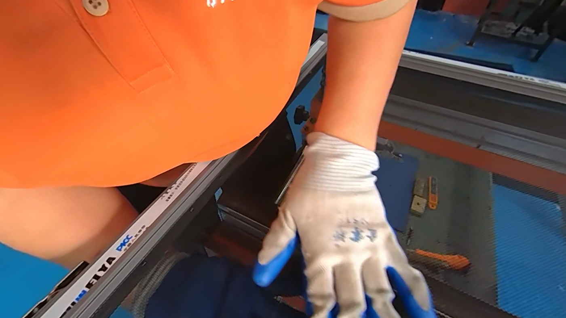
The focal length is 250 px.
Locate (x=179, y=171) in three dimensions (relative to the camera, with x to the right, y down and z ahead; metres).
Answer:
(-0.178, 0.021, 0.432)

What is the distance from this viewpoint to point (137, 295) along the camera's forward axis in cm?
24.0

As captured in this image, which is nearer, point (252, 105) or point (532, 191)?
point (252, 105)

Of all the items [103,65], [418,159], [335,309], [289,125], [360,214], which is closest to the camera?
[103,65]

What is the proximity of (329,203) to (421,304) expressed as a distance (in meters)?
0.104

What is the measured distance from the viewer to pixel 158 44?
0.152m

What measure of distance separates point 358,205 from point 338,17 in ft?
0.613

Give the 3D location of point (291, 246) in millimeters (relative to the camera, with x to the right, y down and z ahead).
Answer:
(7, 77, 221)

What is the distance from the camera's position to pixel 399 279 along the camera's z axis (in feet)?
0.690

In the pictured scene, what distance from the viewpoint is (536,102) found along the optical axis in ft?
1.364

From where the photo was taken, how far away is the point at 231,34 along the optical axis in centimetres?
15.8

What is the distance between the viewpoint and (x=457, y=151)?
462 mm

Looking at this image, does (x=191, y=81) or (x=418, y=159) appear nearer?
(x=191, y=81)

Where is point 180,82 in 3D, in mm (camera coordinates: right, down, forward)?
(-70, -52, 173)

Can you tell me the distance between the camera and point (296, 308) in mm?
228

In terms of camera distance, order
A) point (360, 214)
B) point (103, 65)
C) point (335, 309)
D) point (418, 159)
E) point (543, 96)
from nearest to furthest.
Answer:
point (103, 65) → point (335, 309) → point (360, 214) → point (543, 96) → point (418, 159)

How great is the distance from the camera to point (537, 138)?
38.8 cm

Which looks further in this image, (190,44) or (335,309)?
(335,309)

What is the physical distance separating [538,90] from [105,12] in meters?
0.590

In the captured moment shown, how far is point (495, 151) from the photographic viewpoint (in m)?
0.432

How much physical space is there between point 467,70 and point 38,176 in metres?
0.584

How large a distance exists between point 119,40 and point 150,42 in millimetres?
15

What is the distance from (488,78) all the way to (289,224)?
448mm
